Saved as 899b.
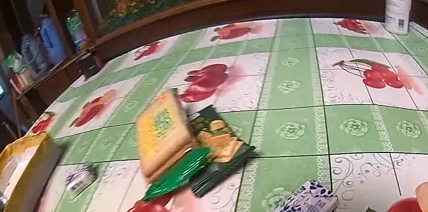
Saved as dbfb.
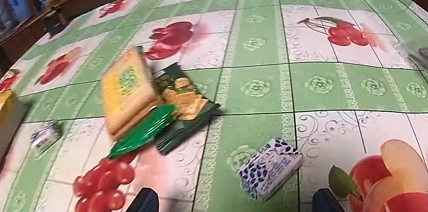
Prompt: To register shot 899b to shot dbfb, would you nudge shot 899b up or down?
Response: up

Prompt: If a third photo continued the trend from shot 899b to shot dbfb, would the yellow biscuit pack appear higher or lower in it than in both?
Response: higher

